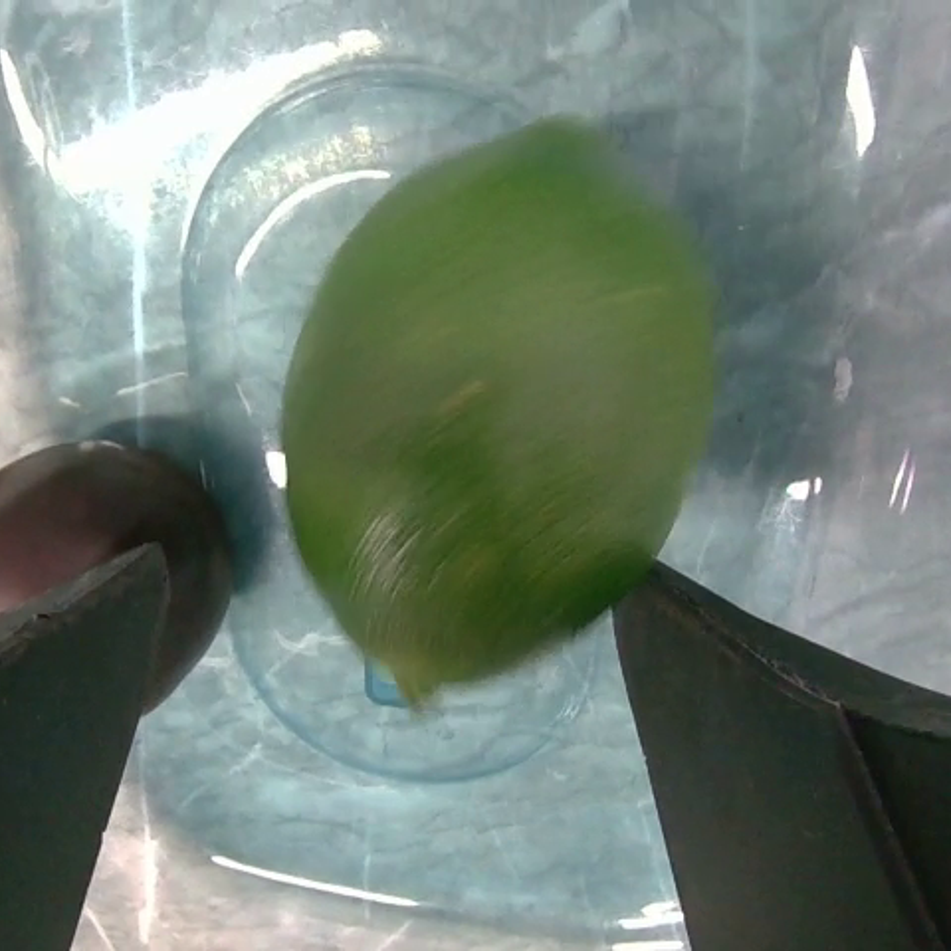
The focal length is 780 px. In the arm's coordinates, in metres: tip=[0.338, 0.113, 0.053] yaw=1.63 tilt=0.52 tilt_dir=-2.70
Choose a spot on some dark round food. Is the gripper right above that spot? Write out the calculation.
Dark round food: pixel (68, 506)
Spot straight below the gripper: (427, 483)
Gap right in the image ≈ -0.067 m
Gap up in the image ≈ 0.007 m, after correcting for the viewing angle (in raw pixels, the point is below the landing spot)
Image right, in the arm's axes = (cos(yaw), sin(yaw)) = (cos(1.63), sin(1.63)) = (-0.059, 0.998)
Image up, in the arm's axes = (-sin(yaw), cos(yaw)) = (-0.998, -0.059)
Move = gap right × image right + gap up × image up = -0.067 × (-0.059, 0.998) + 0.007 × (-0.998, -0.059) = (-0.003, -0.067) m
New position = tip + move = (0.338, 0.113) + (-0.003, -0.067) = (0.335, 0.046) m
Distance to move = √((-0.003)² + (-0.067)²) = 0.067 m
Lined up (within 0.02 m)? 0.067 ≥ 0.02, so no
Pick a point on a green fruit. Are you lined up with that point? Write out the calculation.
Green fruit: pixel (500, 381)
Spot straight below the gripper: (427, 483)
Gap right in the image ≈ 0.023 m
Gap up in the image ≈ 0.045 m
Image right, in the arm's axes = (cos(yaw), sin(yaw)) = (cos(1.63), sin(1.63)) = (-0.059, 0.998)
Image up, in the arm's axes = (-sin(yaw), cos(yaw)) = (-0.998, -0.059)
Move = gap right × image right + gap up × image up = 0.023 × (-0.059, 0.998) + 0.045 × (-0.998, -0.059) = (-0.046, 0.020) m
New position = tip + move = (0.338, 0.113) + (-0.046, 0.020) = (0.292, 0.133) m
Distance to move = √((-0.046)² + 0.020²) = 0.050 m
Lined up (within 0.02 m)? 0.050 ≥ 0.02, so no
